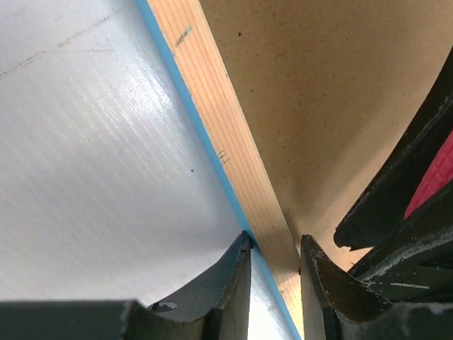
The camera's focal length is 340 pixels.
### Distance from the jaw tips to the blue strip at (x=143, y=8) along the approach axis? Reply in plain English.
About 0.029 metres, forward only.

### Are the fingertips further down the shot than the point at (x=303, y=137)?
Yes.

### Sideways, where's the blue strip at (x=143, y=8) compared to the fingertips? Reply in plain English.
Around 0.036 metres left.

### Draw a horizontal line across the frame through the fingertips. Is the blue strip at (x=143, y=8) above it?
Yes.

